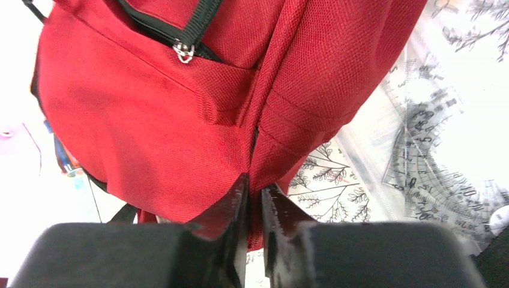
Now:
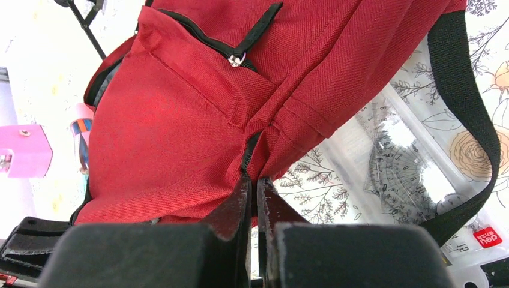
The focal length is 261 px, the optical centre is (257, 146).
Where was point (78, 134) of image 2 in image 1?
[51, 134]
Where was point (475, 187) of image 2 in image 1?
out of view
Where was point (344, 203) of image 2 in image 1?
[365, 207]
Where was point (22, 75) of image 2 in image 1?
out of view
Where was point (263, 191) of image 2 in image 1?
on the gripper
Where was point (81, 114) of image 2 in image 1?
hidden
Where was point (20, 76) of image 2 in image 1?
out of view
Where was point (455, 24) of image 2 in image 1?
out of view
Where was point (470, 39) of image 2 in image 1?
out of view
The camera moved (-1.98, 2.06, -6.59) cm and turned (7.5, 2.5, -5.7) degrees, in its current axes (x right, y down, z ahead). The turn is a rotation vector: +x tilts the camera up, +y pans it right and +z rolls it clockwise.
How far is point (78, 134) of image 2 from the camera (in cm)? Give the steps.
In image 1: (51, 134)
Lens distortion: small
Without the rotation = (51, 134) rotated by (-7.5, -2.5, 5.7) degrees = (33, 147)
Parallax in x = 33 − 78 = -45 px
Pixels from centre = 33 − 257 = -224 px
Depth = (focal length × move right − pixels from centre × move ahead) / parallax = (261 × (-1.98) − (-224) × (-6.59)) / (-45) = (-516.78 − 1476.16) / (-45) = -1992.94 / (-45) = 44.3 cm
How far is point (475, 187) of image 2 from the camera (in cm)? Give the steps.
In image 1: out of view, so can't triangulate
Depth by eye ≈ 19.2 cm
